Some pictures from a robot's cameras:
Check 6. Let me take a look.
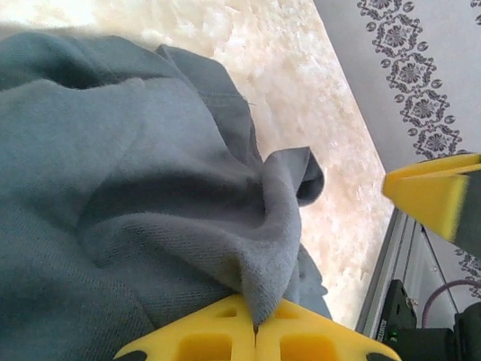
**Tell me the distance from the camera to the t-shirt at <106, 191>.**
0.112m

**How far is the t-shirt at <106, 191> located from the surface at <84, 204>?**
0.008m

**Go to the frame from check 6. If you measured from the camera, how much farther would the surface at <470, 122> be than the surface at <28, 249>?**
0.420m

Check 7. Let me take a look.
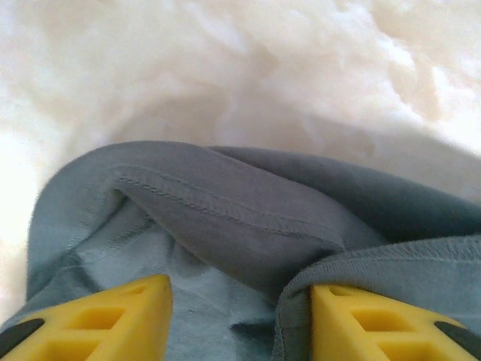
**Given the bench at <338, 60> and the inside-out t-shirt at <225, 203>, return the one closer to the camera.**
the inside-out t-shirt

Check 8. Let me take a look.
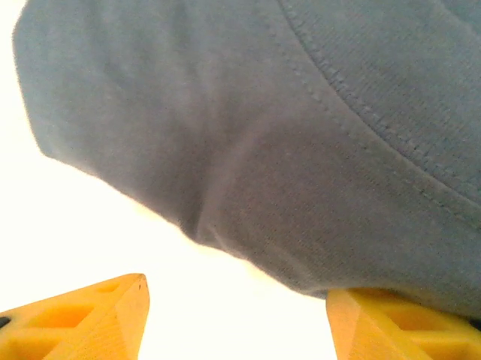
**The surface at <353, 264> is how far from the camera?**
0.068m

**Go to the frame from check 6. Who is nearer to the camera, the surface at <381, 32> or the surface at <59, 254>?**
the surface at <59, 254>

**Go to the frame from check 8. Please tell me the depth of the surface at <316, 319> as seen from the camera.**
0.120m

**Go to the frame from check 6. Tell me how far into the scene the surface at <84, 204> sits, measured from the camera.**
0.106m

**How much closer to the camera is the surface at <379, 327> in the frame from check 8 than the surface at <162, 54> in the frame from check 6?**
0.116m

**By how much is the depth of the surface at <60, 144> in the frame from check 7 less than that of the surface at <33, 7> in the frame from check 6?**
0.050m

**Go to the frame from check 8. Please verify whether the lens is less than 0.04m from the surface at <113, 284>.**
no

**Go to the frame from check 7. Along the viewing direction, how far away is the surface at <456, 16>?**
0.116m

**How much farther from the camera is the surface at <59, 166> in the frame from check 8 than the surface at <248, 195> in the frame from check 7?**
0.045m

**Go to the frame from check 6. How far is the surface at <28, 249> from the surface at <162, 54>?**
0.119m

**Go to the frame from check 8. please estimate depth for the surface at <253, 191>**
0.077m

